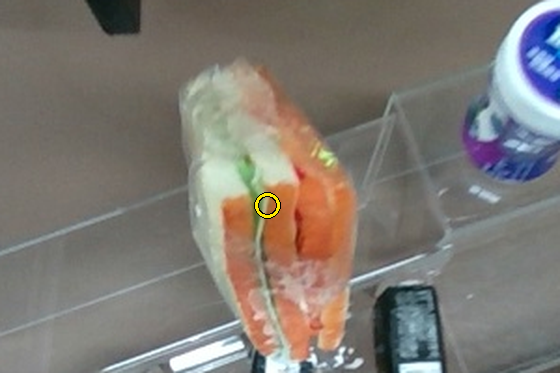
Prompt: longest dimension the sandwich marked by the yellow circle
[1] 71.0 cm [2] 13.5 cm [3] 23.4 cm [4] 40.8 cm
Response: 2

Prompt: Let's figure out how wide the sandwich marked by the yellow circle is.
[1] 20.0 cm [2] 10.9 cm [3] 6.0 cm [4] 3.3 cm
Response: 3

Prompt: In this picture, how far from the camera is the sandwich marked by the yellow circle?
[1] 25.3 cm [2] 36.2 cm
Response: 1

